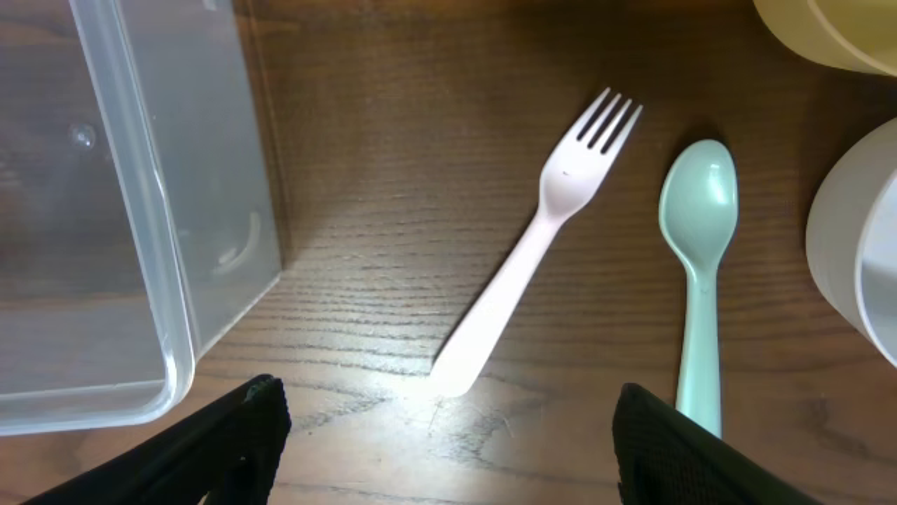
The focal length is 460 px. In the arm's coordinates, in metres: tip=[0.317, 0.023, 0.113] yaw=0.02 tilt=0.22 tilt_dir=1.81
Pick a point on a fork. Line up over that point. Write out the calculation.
Fork: pixel (583, 155)
Where the gripper would land: (459, 267)
Offset right in the picture ≈ 0.054 m
Offset up in the picture ≈ 0.054 m
Picture right, in the arm's axes = (cos(yaw), sin(yaw)) = (cos(0.02), sin(0.02)) = (1.000, 0.020)
Picture up, in the arm's axes = (-sin(yaw), cos(yaw)) = (-0.020, 1.000)
Move = offset right * picture right + offset up * picture up = 0.054 * (1.000, 0.020) + 0.054 * (-0.020, 1.000) = (0.053, 0.055) m
Goal = tip + move = (0.317, 0.023) + (0.053, 0.055) = (0.370, 0.078) m
Distance to move = sqrt(0.053^2 + 0.055^2) = 0.076 m
Lined up already (within 0.02 m)? 0.076 >= 0.02, so no
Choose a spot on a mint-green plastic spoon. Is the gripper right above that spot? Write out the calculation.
Mint-green plastic spoon: pixel (698, 195)
Where the gripper would land: (459, 267)
Offset right in the picture ≈ 0.103 m
Offset up in the picture ≈ 0.037 m
Picture right, in the arm's axes = (cos(yaw), sin(yaw)) = (cos(0.02), sin(0.02)) = (1.000, 0.020)
Picture up, in the arm's axes = (-sin(yaw), cos(yaw)) = (-0.020, 1.000)
Move = offset right * picture right + offset up * picture up = 0.103 * (1.000, 0.020) + 0.037 * (-0.020, 1.000) = (0.102, 0.039) m
Goal = tip + move = (0.317, 0.023) + (0.102, 0.039) = (0.419, 0.062) m
Distance to move = sqrt(0.102^2 + 0.039^2) = 0.109 m
Lined up (within 0.02 m)? 0.109 >= 0.02, so no
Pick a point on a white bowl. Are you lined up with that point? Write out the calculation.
White bowl: pixel (851, 225)
Where the gripper would land: (459, 267)
Offset right in the picture ≈ 0.147 m
Offset up in the picture ≈ 0.029 m
Picture right, in the arm's axes = (cos(yaw), sin(yaw)) = (cos(0.02), sin(0.02)) = (1.000, 0.020)
Picture up, in the arm's axes = (-sin(yaw), cos(yaw)) = (-0.020, 1.000)
Move = offset right * picture right + offset up * picture up = 0.147 * (1.000, 0.020) + 0.029 * (-0.020, 1.000) = (0.146, 0.032) m
Goal = tip + move = (0.317, 0.023) + (0.146, 0.032) = (0.463, 0.055) m
Distance to move = sqrt(0.146^2 + 0.032^2) = 0.149 m
Lined up (within 0.02 m)? 0.149 >= 0.02, so no
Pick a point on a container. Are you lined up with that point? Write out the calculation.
Container: pixel (88, 149)
Where the gripper would land: (459, 267)
Offset right in the picture ≈ -0.178 m
Offset up in the picture ≈ 0.056 m
Picture right, in the arm's axes = (cos(yaw), sin(yaw)) = (cos(0.02), sin(0.02)) = (1.000, 0.020)
Picture up, in the arm's axes = (-sin(yaw), cos(yaw)) = (-0.020, 1.000)
Move = offset right * picture right + offset up * picture up = -0.178 * (1.000, 0.020) + 0.056 * (-0.020, 1.000) = (-0.179, 0.052) m
Goal = tip + move = (0.317, 0.023) + (-0.179, 0.052) = (0.138, 0.075) m
Distance to move = sqrt((-0.179)^2 + 0.052^2) = 0.186 m
Lined up (within 0.02 m)? 0.186 >= 0.02, so no
